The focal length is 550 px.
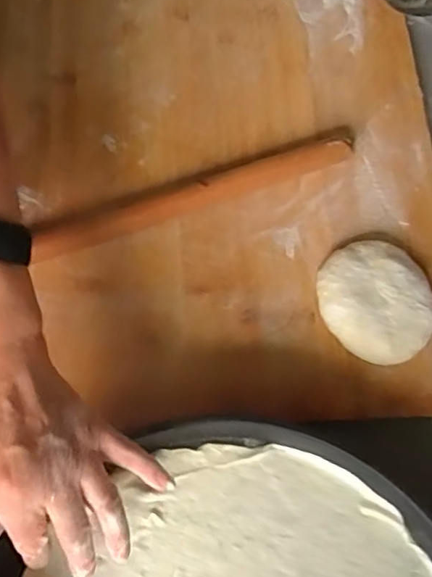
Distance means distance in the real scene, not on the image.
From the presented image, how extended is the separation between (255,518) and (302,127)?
32.5 centimetres

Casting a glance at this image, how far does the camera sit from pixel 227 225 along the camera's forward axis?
47.1 centimetres

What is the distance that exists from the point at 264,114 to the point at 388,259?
0.550 ft

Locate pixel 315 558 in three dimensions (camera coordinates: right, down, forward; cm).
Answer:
(6.5, 17.9, 38.5)

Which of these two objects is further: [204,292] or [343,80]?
[343,80]

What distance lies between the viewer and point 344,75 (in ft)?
1.71

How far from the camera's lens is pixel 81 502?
12.36 inches

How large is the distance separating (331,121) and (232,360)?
0.778 feet

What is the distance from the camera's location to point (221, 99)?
0.49m

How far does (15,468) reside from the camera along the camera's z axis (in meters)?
0.29

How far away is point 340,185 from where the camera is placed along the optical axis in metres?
0.48

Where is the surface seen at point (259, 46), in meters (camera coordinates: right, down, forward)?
(0.040, -0.225, 0.504)

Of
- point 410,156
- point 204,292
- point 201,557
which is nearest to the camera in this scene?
point 201,557

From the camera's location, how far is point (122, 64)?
1.612 feet

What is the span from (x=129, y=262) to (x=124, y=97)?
157mm

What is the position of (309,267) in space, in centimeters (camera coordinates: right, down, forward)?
(7.6, -1.9, 46.5)

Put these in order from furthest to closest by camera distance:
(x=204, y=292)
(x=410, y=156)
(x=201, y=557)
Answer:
(x=410, y=156) → (x=204, y=292) → (x=201, y=557)

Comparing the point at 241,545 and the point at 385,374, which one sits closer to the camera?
the point at 241,545

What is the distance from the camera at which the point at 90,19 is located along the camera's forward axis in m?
0.50

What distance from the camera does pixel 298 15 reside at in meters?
0.53

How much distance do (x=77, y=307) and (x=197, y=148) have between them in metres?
0.17

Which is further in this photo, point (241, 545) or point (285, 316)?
point (285, 316)

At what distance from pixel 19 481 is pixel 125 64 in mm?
371
